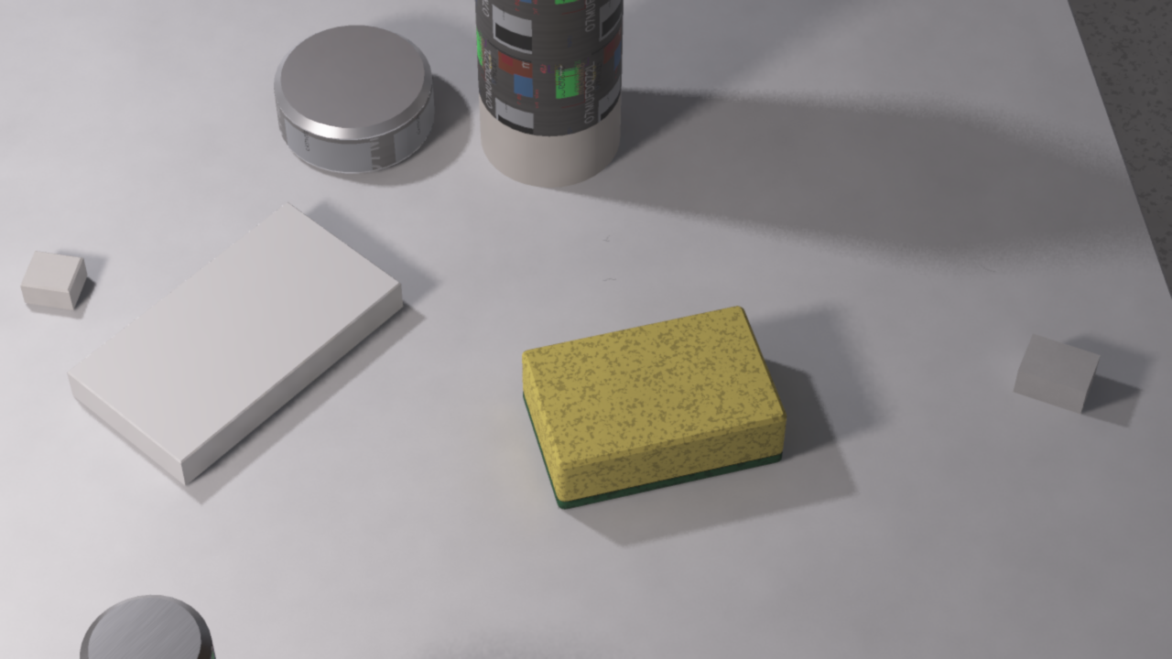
> Estimate the camera's range to the sponge located at x=652, y=406. Report lengths in cm.
About 120cm.
> Is the block located at x=1056, y=373 at less than 90cm from the camera?
Nope.
> Of the two, the can located at x=354, y=99 and the spot at x=125, y=639, which is closest to the camera?
The spot at x=125, y=639.
> Tell me the distance from the camera to the spot at x=134, y=435. Report lengths in cm.
About 122cm.
> What is the distance between the camera and the spot at x=793, y=541 (cm)?
About 119cm.
> Give the depth of the spot at x=687, y=328 relative to the camera. Report lengths in cm.
About 123cm.
> ok so the spot at x=758, y=53 and the spot at x=940, y=505, which one is further away from the camera in this shot
The spot at x=758, y=53.
> Please estimate how far the can located at x=354, y=99 lies from the block located at x=1056, y=373. Report lengths in cm.
About 39cm.
